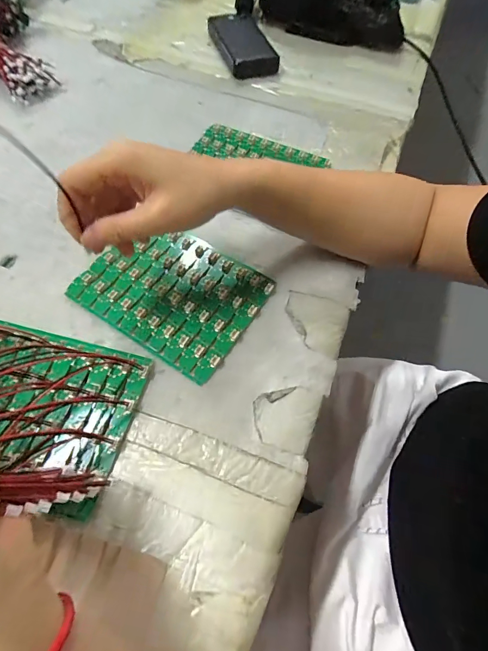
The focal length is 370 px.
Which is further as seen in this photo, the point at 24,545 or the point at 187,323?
the point at 187,323

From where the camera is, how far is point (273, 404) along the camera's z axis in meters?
0.314

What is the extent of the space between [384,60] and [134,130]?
404mm

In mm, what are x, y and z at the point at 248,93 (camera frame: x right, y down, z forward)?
(7, -329, 506)

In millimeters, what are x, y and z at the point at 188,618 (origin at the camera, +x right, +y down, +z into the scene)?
(-36, 191, 253)

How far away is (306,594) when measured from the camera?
0.437 m

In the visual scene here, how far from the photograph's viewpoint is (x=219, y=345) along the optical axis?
1.099 feet

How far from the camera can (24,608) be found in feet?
0.560

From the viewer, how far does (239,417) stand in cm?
30.8

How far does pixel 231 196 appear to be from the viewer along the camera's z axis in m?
0.272

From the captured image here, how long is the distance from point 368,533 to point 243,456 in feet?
0.876

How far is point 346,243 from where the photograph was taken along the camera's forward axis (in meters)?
0.351

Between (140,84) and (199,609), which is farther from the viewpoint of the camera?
(140,84)

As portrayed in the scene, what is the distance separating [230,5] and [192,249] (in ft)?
1.815

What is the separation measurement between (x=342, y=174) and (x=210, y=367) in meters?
0.209

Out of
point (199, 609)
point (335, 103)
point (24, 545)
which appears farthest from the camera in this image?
point (335, 103)

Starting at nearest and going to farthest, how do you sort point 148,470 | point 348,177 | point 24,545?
point 24,545 < point 148,470 < point 348,177

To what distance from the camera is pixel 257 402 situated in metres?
0.313

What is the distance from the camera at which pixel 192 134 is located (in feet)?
1.564

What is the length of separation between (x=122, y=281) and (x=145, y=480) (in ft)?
0.595

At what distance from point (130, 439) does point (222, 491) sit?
0.082 m

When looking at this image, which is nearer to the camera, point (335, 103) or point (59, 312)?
point (59, 312)

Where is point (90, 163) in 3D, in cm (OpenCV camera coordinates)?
(-10.0, -10.6, 23.6)
